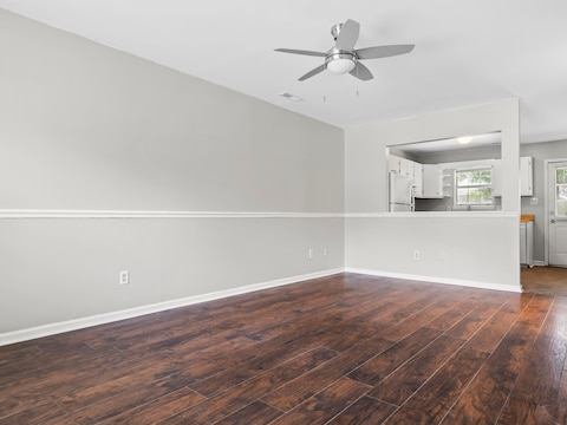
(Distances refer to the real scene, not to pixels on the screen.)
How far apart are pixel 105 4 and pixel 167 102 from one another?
106cm

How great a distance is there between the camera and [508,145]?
4.33 metres

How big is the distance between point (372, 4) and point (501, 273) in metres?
3.55

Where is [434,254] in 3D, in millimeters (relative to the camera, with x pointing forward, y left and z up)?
(4949, -2065, -574)

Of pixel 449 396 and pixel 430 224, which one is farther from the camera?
pixel 430 224

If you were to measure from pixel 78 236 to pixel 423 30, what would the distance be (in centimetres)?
315

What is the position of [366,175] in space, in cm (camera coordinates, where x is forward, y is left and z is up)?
(563, -130, 58)

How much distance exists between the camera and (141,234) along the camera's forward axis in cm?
328

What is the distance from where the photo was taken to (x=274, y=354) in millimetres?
2315

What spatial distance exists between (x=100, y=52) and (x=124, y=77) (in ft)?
0.83

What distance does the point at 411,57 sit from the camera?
326 centimetres

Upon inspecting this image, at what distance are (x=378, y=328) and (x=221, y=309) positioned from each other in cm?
145

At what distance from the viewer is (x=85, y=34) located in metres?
2.91

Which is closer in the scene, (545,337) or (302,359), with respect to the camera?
(302,359)

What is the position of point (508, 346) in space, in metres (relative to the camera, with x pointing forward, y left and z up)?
(2.47, -1.54, -0.92)

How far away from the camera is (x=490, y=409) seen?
167cm

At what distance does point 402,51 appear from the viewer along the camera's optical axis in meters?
2.61

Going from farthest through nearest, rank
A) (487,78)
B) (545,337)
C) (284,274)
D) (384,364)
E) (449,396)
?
(284,274), (487,78), (545,337), (384,364), (449,396)

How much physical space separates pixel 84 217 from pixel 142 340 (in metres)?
1.11

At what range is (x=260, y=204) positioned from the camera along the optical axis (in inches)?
175

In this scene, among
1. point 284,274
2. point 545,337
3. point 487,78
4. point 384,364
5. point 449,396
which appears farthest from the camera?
point 284,274

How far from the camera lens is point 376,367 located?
212cm

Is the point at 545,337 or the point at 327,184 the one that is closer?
the point at 545,337
